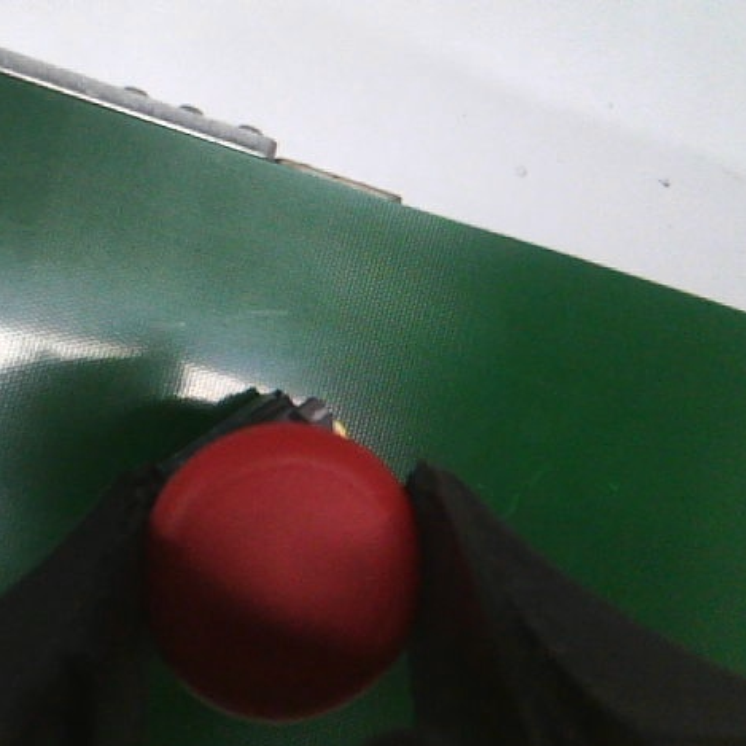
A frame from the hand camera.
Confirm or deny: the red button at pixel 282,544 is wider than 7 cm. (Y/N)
N
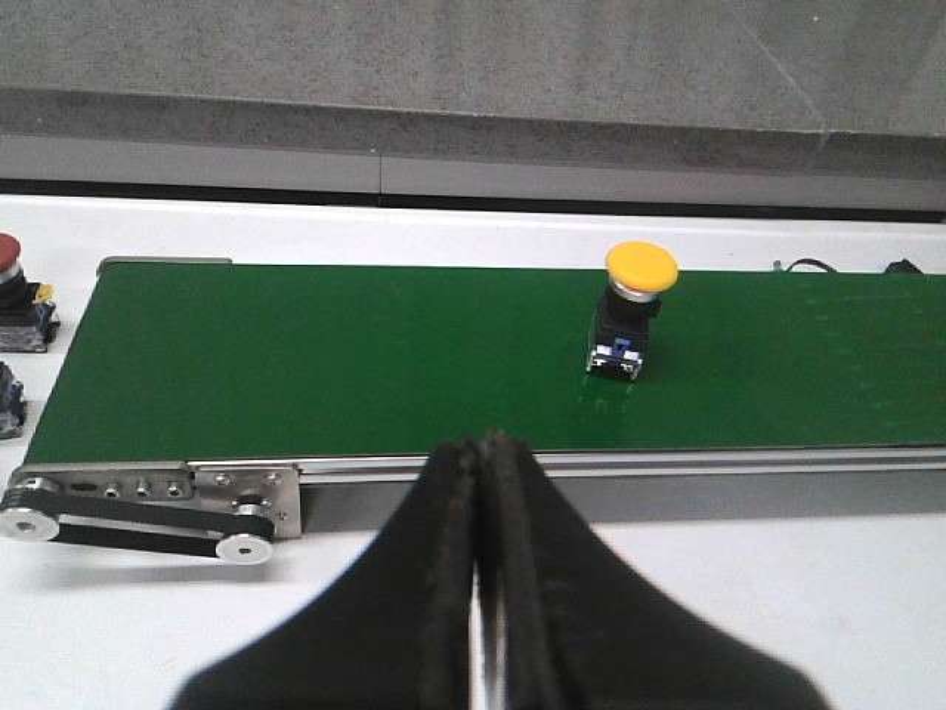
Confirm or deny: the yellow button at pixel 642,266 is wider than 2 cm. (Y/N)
Y
